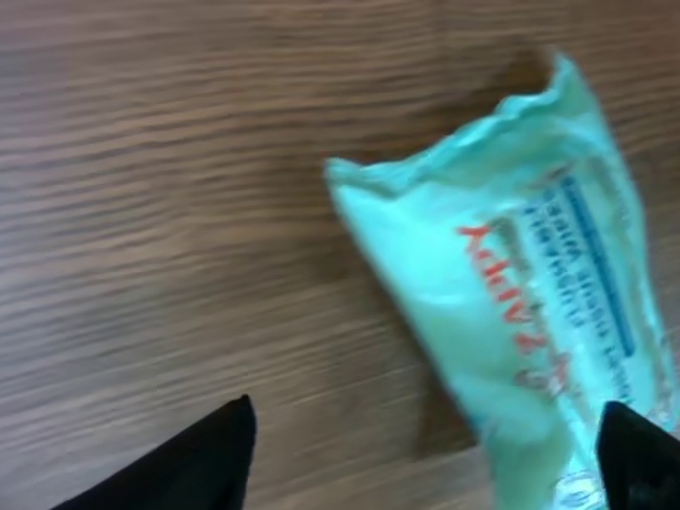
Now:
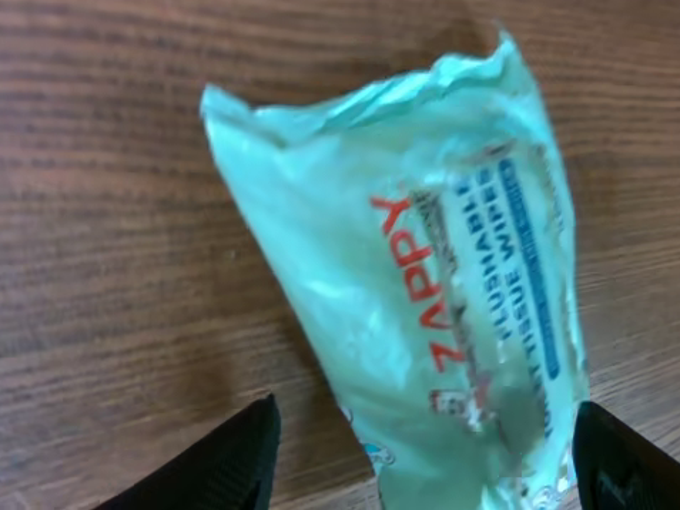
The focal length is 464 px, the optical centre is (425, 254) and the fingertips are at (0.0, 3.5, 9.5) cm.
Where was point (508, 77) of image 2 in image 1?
[567, 99]
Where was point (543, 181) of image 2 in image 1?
[606, 188]
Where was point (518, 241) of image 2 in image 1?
[584, 244]
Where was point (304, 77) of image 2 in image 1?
[399, 128]
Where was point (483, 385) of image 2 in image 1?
[562, 365]
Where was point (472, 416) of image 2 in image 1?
[554, 390]
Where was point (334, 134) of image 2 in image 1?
[425, 180]
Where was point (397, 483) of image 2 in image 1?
[500, 448]
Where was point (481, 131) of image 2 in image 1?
[543, 157]
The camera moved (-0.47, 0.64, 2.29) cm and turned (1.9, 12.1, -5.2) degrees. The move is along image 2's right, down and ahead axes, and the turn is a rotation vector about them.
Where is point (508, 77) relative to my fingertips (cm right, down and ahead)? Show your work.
Same point in image 1: (567, 99)
Lens distortion: small
Corrected for the turn = (567, 99) rotated by (-1.9, -12.1, 5.2) degrees = (476, 131)
Parallax in y = 131 - 77 = 54 px
Pixels from centre = 131 - 254 = -123 px
Depth = (focal length · move down - pixels from centre · move ahead) / parallax = (464 · 0.64 - (-123) · 2.29) / 54 = (296.96 - (-281.67)) / 54 = 578.63 / 54 = 10.7 cm
Right of the camera = (x - centre x) · depth / focal length = (508 - 425) · 10.7 / 464 = 1.9 cm
Down from the camera = (y - centre y) · depth / focal length = (77 - 254) · 10.7 / 464 = -4.1 cm
Offset = (right, down, depth) - fingertips = (1.9, -4.1, 10.7) - (0.0, 3.5, 9.5) = (1.9, -7.6, 1.2) cm
Between the fingers? no
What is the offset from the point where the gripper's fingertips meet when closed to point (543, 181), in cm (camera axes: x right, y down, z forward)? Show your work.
Same point in image 1: (606, 188)
Lens distortion: small
Corrected for the turn = (606, 188) rotated by (-1.9, -12.1, 5.2) degrees = (504, 218)
Parallax in x = 504 - 543 = -39 px
Pixels from centre = 504 - 425 = 79 px
Depth = (focal length · move right - pixels from centre · move ahead) / parallax = (464 · (-0.47) - 79 · 2.29) / (-39) = (-218.08 - 180.91) / (-39) = -398.99 / (-39) = 10.2 cm
Right of the camera = (x - centre x) · depth / focal length = (543 - 425) · 10.2 / 464 = 2.6 cm
Down from the camera = (y - centre y) · depth / focal length = (181 - 254) · 10.2 / 464 = -1.6 cm
Offset = (right, down, depth) - fingertips = (2.6, -1.6, 10.2) - (0.0, 3.5, 9.5) = (2.6, -5.1, 0.7) cm
Between the fingers? no
